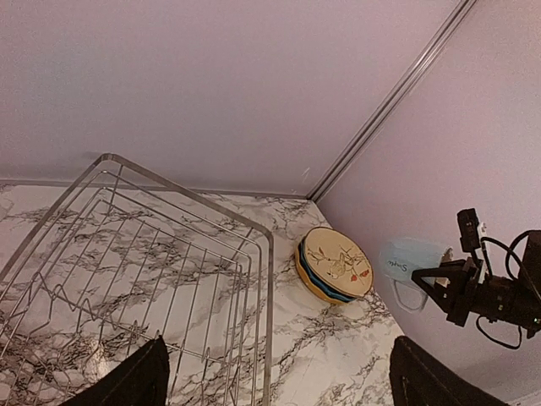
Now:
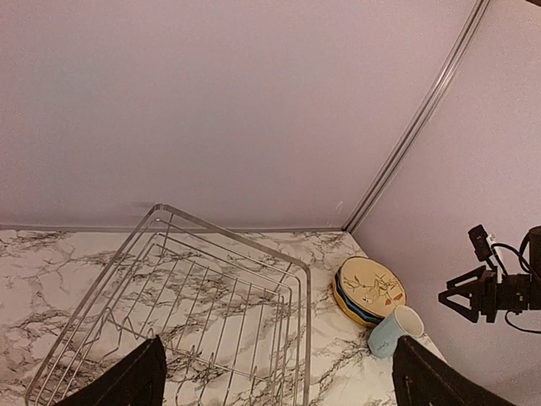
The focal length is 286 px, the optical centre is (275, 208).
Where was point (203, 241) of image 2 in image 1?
[156, 199]
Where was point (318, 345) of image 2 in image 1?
[278, 322]
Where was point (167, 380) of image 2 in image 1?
[108, 359]
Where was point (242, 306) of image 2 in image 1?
[195, 274]
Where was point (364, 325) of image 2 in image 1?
[328, 301]
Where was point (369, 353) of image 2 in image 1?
[333, 332]
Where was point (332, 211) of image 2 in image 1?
[298, 177]
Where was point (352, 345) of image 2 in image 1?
[315, 323]
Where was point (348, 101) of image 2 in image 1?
[328, 60]
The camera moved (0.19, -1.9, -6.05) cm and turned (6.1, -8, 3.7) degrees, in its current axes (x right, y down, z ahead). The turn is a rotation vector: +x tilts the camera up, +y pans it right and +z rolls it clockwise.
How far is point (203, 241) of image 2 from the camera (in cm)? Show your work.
In image 1: (156, 199)
Lens distortion: too large to triangulate
Depth ≈ 62.1 cm
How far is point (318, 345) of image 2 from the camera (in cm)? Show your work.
In image 1: (278, 322)
Lens distortion: too large to triangulate
Depth ≈ 51.8 cm
